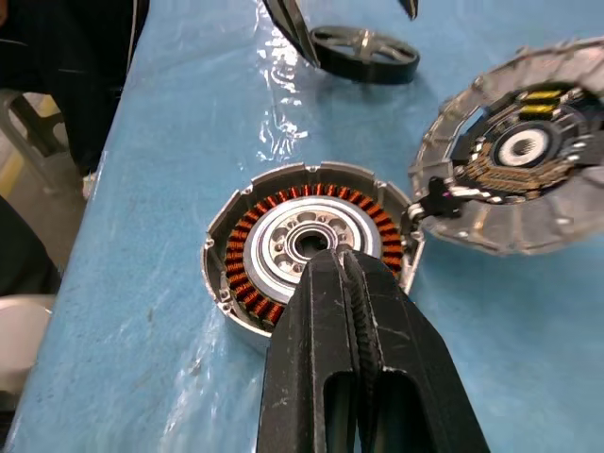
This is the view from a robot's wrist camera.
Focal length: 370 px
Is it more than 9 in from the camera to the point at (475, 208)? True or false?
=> false
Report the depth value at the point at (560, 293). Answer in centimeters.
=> Roughly 16.6 cm.
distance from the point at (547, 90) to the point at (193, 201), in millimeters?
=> About 193 mm apart.
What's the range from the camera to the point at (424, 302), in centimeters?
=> About 17.1 cm from the camera.
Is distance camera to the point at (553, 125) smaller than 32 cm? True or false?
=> true
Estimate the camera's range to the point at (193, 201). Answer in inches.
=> 9.4 in.
